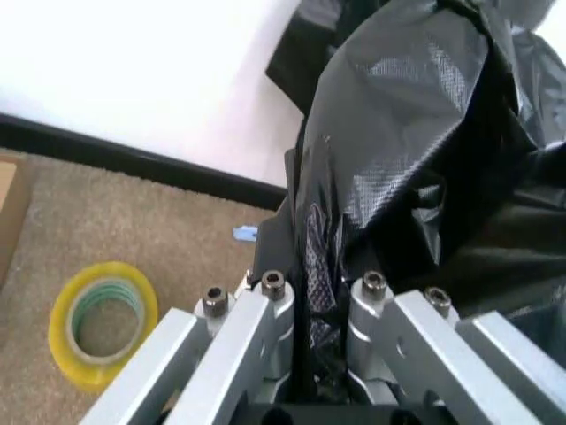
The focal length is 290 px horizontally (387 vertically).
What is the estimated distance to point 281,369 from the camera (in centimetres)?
9.5

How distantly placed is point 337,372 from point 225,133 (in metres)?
0.44

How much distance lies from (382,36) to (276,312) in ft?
0.33

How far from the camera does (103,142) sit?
474mm

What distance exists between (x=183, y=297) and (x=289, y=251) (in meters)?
0.42

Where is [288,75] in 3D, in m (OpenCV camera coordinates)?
(0.009, -0.148, 0.407)

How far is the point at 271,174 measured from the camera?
22.45 inches

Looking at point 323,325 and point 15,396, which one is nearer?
point 323,325

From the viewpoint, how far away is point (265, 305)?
8.1 cm

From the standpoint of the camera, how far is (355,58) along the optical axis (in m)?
0.12

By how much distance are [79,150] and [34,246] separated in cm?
13.2

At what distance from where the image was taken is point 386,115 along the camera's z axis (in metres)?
0.11

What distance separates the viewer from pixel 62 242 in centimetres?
42.9

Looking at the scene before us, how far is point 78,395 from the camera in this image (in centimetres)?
36.2

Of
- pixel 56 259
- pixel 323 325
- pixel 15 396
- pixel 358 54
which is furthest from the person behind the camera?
pixel 56 259

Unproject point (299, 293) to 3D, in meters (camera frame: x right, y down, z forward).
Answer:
(0.006, 0.020, 0.099)

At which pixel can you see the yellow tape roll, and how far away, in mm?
[102, 321], 407 mm

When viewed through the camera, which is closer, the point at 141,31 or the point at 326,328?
the point at 326,328
